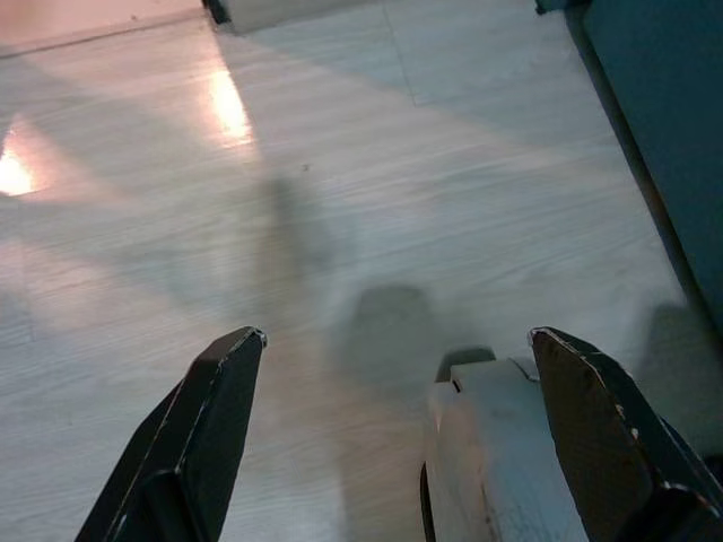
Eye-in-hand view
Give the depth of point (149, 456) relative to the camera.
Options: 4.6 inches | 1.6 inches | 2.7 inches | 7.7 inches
2.7 inches
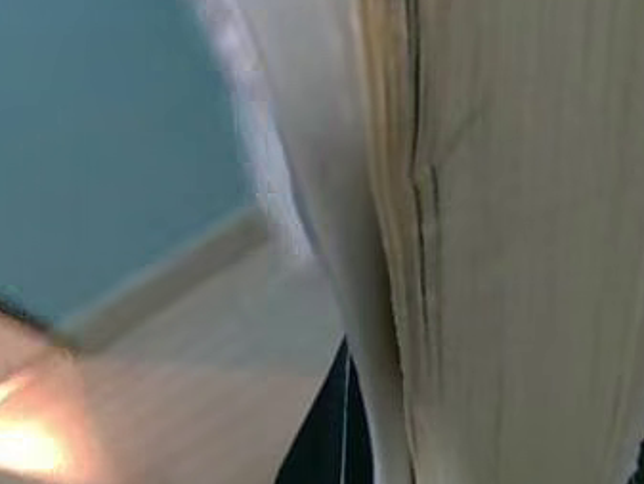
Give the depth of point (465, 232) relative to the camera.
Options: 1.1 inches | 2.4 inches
2.4 inches
